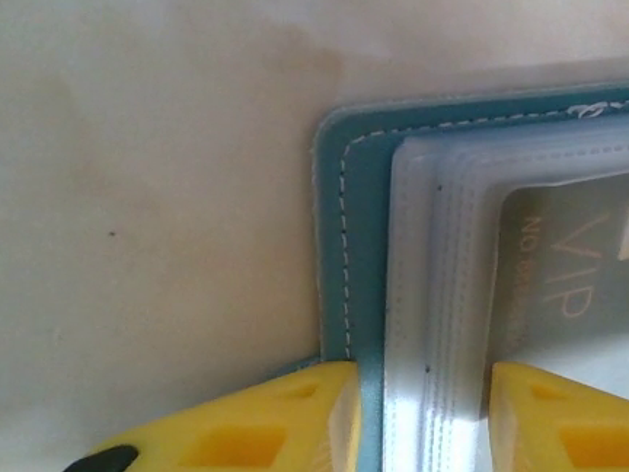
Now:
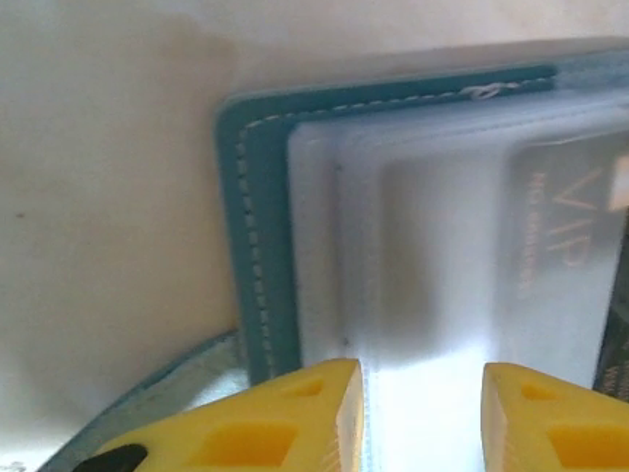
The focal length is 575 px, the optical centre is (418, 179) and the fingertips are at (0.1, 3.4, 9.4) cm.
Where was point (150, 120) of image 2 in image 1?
[253, 133]
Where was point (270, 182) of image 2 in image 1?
[368, 202]
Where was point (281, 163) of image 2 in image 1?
[383, 181]
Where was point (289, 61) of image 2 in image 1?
[398, 74]
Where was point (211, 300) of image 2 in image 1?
[297, 323]
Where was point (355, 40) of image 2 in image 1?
[467, 53]
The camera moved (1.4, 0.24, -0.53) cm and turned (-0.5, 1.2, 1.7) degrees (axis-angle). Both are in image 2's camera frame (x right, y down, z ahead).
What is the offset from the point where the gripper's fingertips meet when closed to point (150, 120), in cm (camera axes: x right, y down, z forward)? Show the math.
In image 1: (253, 133)
Lens distortion: small
With the camera's turn undone = (253, 133) rotated by (0.5, -1.2, -1.7) degrees = (238, 133)
Disparity in x = 238 - 150 = 88 px
Pixels from centre = 238 - 418 = -180 px
Depth = (focal length · move right - pixels from centre · move ahead) / disparity = (575 · 1.4 - (-180) · (-0.53)) / 88 = (805 - 95.4) / 88 = 709.6 / 88 = 8.1 cm
Right of the camera = (x - centre x) · depth / focal length = (150 - 418) · 8.1 / 575 = -3.8 cm
Down from the camera = (y - centre y) · depth / focal length = (120 - 179) · 8.1 / 575 = -0.8 cm
From the fingertips = (right, down, depth) - fingertips = (-3.8, -0.8, 8.1) - (0.1, 3.4, 9.4) = (-3.9, -4.2, -1.3) cm
Between the fingers? no
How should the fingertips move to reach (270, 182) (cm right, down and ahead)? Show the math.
In image 1: (368, 202)
Lens distortion: small
With the camera's turn undone = (368, 202) rotated by (0.5, -1.2, -1.7) degrees = (356, 199)
Disparity in x = 356 - 270 = 86 px
Pixels from centre = 356 - 418 = -62 px
Depth = (focal length · move right - pixels from centre · move ahead) / disparity = (575 · 1.4 - (-62) · (-0.53)) / 86 = (805 - 32.86) / 86 = 772.14 / 86 = 9.0 cm
Right of the camera = (x - centre x) · depth / focal length = (270 - 418) · 9.0 / 575 = -2.3 cm
Down from the camera = (y - centre y) · depth / focal length = (182 - 179) · 9.0 / 575 = 0.0 cm
From the fingertips = (right, down, depth) - fingertips = (-2.3, 0.0, 9.0) - (0.1, 3.4, 9.4) = (-2.4, -3.4, -0.4) cm
Between the fingers? no
